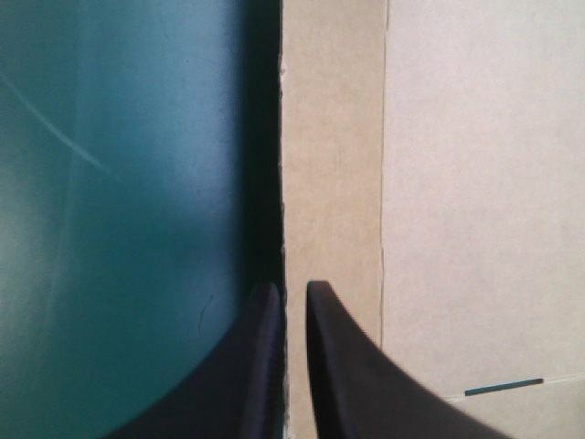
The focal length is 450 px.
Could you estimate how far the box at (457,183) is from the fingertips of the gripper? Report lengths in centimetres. Looks like 19.1cm.
